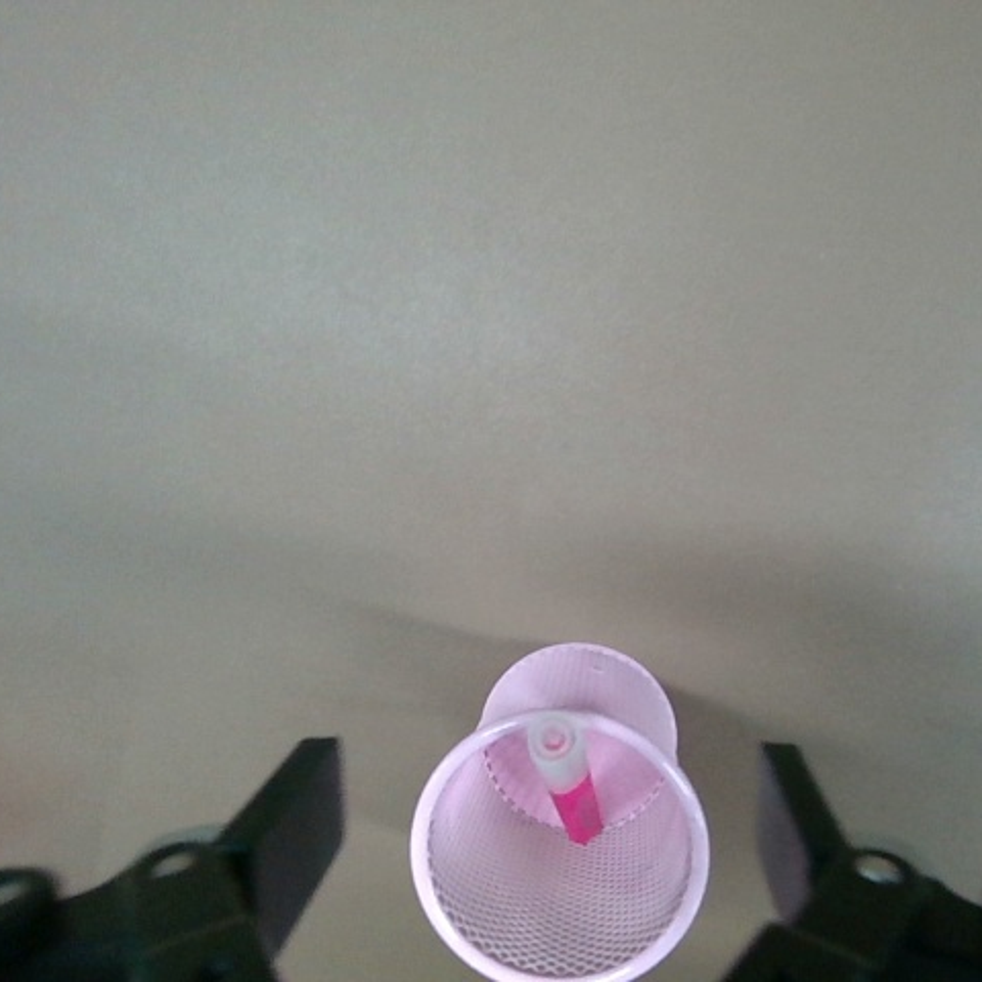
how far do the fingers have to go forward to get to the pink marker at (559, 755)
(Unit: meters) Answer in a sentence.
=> Along where the gripper points, the separation between its tips and the pink marker at (559, 755) is 0.048 m.
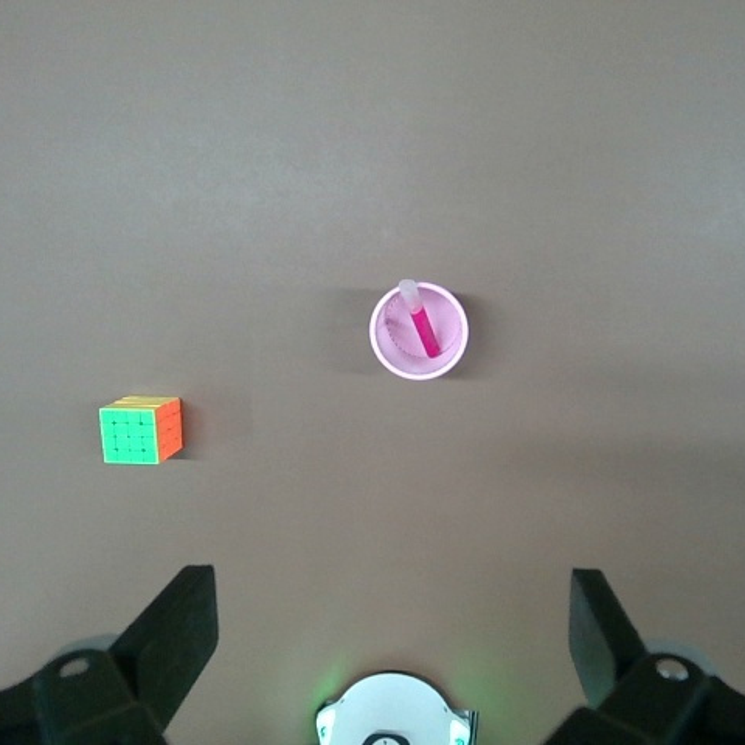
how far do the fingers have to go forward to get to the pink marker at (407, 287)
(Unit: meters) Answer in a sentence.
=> Along where the gripper points, the separation between its tips and the pink marker at (407, 287) is 0.380 m.
